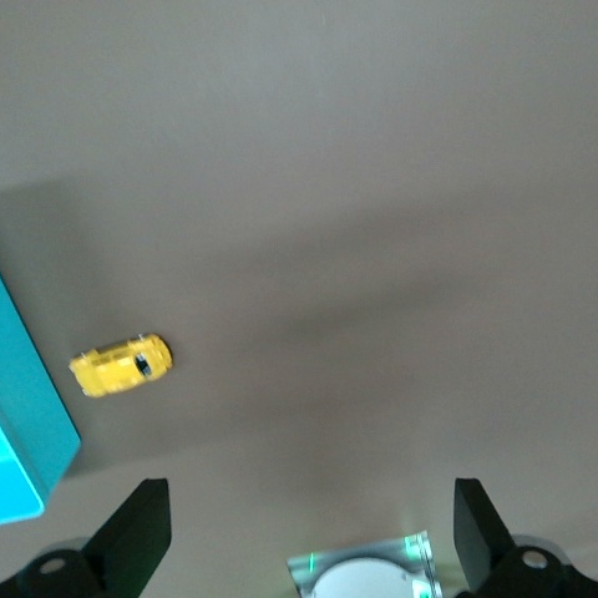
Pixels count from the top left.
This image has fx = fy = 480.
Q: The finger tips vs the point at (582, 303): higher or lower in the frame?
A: lower
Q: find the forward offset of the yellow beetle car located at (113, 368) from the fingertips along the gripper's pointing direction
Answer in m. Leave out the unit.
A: 0.343
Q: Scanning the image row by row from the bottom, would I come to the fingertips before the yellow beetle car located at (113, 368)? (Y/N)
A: Y
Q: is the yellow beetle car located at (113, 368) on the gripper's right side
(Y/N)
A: N
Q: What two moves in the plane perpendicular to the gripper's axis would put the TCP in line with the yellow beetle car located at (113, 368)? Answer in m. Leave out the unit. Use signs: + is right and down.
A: [-0.234, 0.036]
